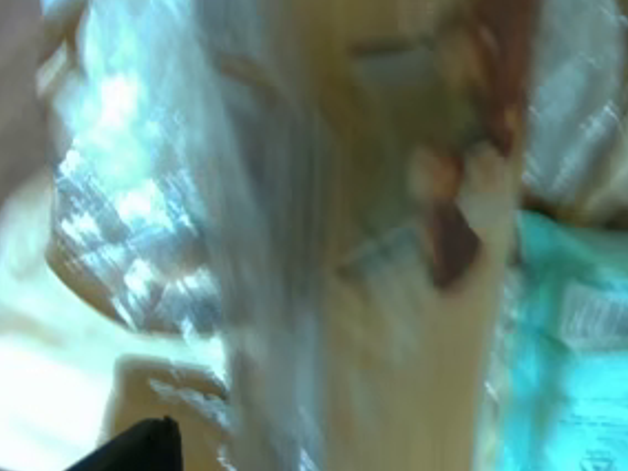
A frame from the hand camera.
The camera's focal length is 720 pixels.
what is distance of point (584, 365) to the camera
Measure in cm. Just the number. 17.5
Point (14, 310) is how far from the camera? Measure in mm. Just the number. 192
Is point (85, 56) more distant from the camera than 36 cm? no
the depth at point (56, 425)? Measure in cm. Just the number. 21.0
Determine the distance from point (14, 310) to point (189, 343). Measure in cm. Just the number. 4.3
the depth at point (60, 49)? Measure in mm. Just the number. 186
